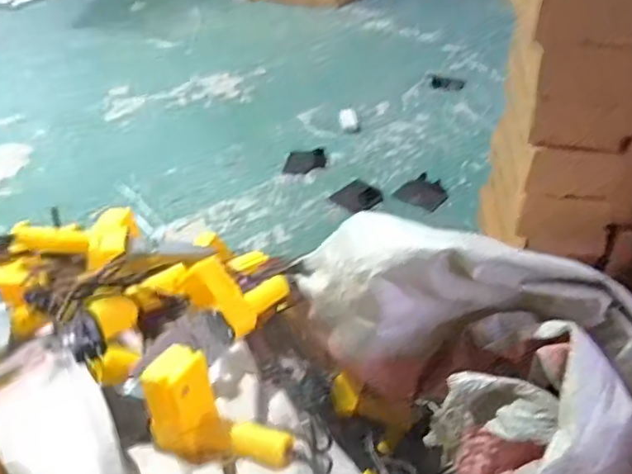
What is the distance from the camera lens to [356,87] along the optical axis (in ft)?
7.065

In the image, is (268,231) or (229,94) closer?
(268,231)

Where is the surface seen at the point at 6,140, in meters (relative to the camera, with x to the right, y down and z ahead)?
(-1.062, -0.333, 2.154)

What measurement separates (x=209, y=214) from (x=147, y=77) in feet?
3.815

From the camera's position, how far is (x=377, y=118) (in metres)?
1.943

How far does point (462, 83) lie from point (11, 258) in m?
1.656

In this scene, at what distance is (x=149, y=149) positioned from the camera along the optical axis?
6.343ft

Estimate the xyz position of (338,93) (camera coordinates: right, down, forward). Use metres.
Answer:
(0.087, -0.527, 2.117)

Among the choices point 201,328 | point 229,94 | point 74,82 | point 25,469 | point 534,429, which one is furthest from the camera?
point 74,82

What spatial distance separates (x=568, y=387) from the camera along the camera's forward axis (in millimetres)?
629

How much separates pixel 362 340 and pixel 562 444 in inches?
12.41

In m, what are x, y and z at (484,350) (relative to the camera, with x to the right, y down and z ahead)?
(0.241, 0.162, 0.789)

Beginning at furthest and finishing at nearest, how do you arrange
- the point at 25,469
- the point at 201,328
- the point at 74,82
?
1. the point at 74,82
2. the point at 201,328
3. the point at 25,469

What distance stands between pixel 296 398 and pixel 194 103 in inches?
59.02

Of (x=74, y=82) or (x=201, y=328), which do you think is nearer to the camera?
(x=201, y=328)

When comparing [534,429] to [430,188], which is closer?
[534,429]

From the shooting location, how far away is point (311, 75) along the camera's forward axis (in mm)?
2237

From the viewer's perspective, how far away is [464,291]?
767 mm

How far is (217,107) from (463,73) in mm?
927

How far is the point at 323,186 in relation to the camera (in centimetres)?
170.1

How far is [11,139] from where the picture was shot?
2.170m

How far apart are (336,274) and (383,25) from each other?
2086 millimetres

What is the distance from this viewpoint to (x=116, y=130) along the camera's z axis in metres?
2.114
